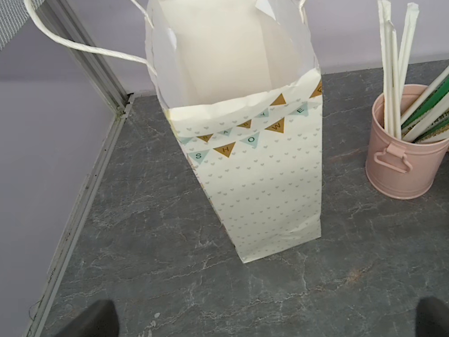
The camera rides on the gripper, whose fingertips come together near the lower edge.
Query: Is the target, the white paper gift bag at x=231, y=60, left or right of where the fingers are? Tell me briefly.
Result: Left, as far as I can tell.
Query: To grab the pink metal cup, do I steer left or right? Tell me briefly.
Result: Right.
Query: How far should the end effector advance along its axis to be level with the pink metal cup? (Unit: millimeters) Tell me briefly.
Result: Close to 255 millimeters.
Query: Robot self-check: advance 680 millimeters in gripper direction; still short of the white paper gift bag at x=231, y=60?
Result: Nope
